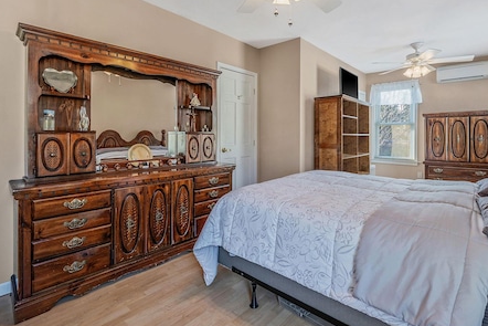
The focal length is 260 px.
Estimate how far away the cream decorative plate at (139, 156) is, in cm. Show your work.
Opposite edges: (127, 155), (152, 155)
True span: about 27.3 cm
Span in pixels = 152 - 127 = 25 px
Depth = focal length * true span / span in pixels = 260 * 27.3 / 25 = 283.9 cm
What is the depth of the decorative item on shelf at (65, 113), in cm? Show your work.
Opposite edges: (66, 99), (64, 130)
True span: about 27.8 cm
Span in pixels = sqrt((66 - 64)^2 + (130 - 99)^2) = 31 px
Depth = focal length * true span / span in pixels = 260 * 27.8 / 31 = 233.2 cm
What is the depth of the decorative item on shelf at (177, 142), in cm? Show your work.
Opposite edges: (176, 127), (176, 156)
True span: about 34.4 cm
Span in pixels = 156 - 127 = 29 px
Depth = focal length * true span / span in pixels = 260 * 34.4 / 29 = 308.4 cm
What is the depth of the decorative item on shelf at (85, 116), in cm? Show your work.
Opposite edges: (84, 104), (84, 131)
True span: about 24.6 cm
Span in pixels = 131 - 104 = 27 px
Depth = focal length * true span / span in pixels = 260 * 24.6 / 27 = 236.9 cm
